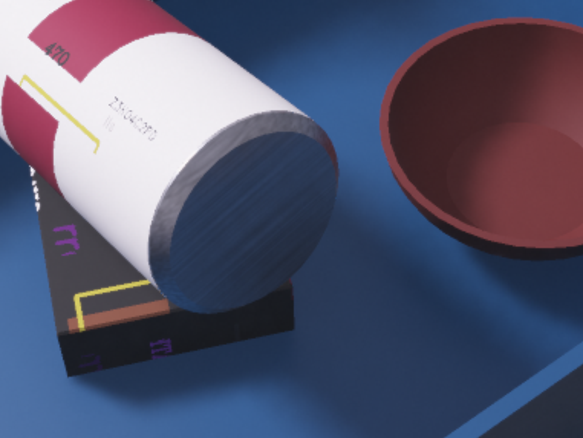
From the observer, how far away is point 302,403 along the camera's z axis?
48.3 cm

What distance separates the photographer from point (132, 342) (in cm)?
48.3

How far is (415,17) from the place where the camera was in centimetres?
58.8

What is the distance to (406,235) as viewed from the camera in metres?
0.523

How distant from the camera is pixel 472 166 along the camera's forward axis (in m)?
0.536

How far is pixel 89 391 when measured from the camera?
1.599ft

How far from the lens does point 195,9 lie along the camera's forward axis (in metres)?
0.593

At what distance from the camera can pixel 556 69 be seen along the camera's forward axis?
1.788 feet
